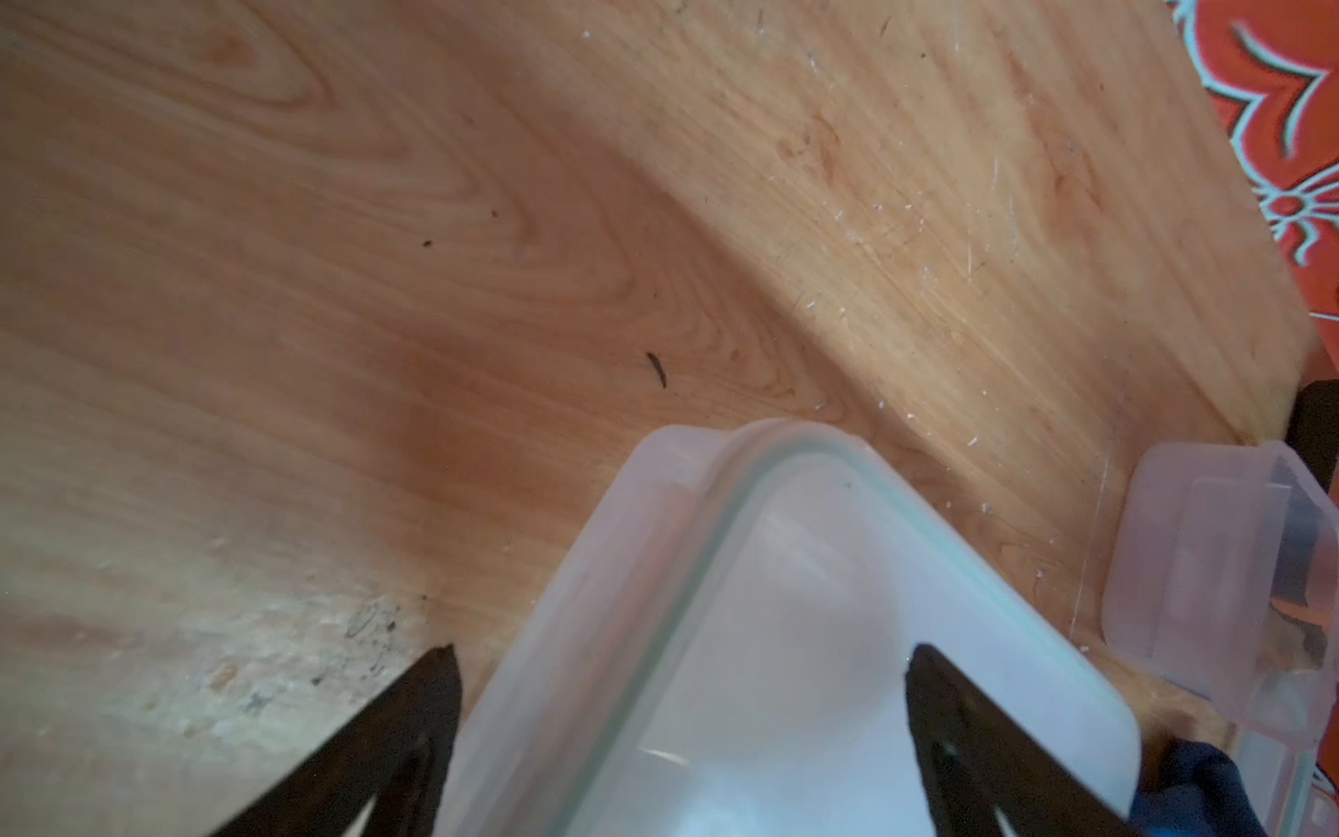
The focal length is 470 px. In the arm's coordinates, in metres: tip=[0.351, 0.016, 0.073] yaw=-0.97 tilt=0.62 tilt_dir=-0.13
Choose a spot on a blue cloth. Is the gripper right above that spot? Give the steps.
Blue cloth: pixel (1197, 806)
Spot straight below the gripper: (596, 573)
Offset right in the picture: about 0.376 m
Offset up in the picture: about -0.190 m
Picture right, in the arm's axes = (cos(yaw), sin(yaw)) = (cos(-0.97), sin(-0.97)) = (0.565, -0.825)
Picture up, in the arm's axes = (-sin(yaw), cos(yaw)) = (0.825, 0.565)
Move = offset right * picture right + offset up * picture up = 0.376 * (0.565, -0.825) + (-0.190) * (0.825, 0.565) = (0.056, -0.418) m
Target = tip + move = (0.351, 0.016) + (0.056, -0.418) = (0.407, -0.402) m
Length of the move = sqrt(0.056^2 + (-0.418)^2) = 0.422 m
Lined up (within 0.02 m)? 0.422 >= 0.02, so no
